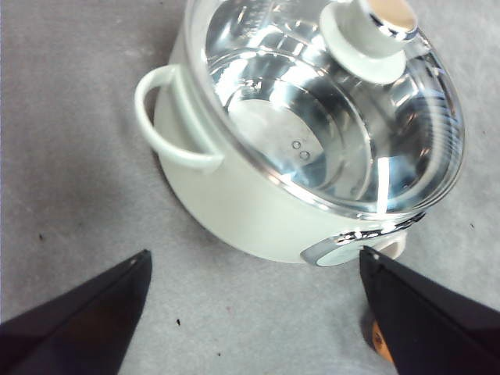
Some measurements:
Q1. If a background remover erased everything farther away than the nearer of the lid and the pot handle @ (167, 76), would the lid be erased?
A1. Yes

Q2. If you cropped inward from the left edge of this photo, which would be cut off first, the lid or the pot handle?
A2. The pot handle

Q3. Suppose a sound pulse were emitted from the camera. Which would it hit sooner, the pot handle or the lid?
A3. The pot handle

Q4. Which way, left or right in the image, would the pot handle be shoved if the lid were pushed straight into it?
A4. Left

